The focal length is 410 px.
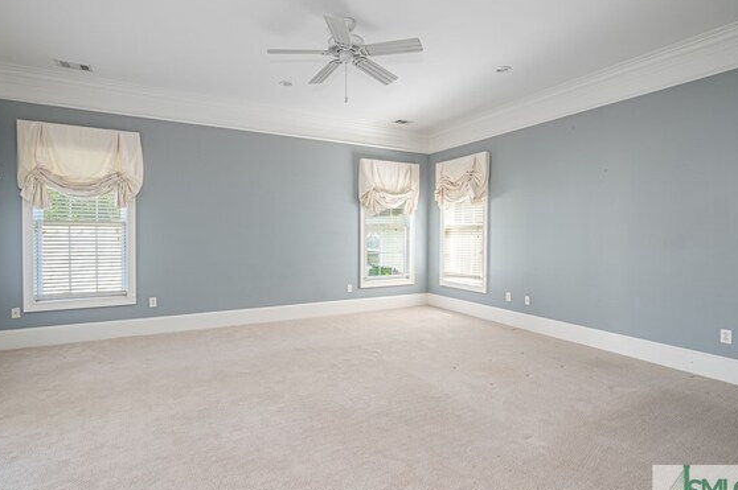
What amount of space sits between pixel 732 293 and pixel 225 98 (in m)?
5.53

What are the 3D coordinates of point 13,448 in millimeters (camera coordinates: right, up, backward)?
(-2013, -1154, -2293)

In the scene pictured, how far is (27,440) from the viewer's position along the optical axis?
2380mm

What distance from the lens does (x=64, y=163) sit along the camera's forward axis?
4.27 m

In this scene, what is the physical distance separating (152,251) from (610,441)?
15.7 ft

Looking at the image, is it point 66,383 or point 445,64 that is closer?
point 66,383

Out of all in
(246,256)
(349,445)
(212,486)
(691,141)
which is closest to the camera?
(212,486)

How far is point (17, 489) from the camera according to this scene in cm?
194

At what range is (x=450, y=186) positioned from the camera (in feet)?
20.2

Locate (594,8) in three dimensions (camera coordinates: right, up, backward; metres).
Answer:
(1.68, 1.76, -3.01)

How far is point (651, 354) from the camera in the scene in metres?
3.91

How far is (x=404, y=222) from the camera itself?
670 cm

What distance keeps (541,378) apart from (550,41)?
9.55ft

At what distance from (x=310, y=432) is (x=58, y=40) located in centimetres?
388

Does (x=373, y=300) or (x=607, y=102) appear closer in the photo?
(x=607, y=102)

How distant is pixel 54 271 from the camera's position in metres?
4.37

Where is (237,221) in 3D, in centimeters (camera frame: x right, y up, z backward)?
(-172, 31, -528)

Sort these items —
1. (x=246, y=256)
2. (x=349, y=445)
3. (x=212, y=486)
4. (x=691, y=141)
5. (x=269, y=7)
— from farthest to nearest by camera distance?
(x=246, y=256) → (x=691, y=141) → (x=269, y=7) → (x=349, y=445) → (x=212, y=486)

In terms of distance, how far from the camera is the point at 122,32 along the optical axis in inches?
132

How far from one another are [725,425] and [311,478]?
8.63 feet

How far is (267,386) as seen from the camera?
3.24 metres

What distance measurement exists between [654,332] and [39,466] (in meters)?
4.80

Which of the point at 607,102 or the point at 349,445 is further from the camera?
the point at 607,102
